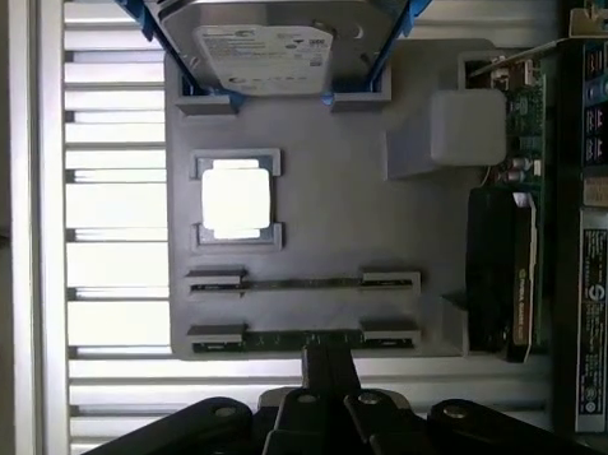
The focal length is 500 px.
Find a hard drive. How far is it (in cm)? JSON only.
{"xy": [268, 22], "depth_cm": 20.1}
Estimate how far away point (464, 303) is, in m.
0.307
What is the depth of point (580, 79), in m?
0.314
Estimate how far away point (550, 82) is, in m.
0.326
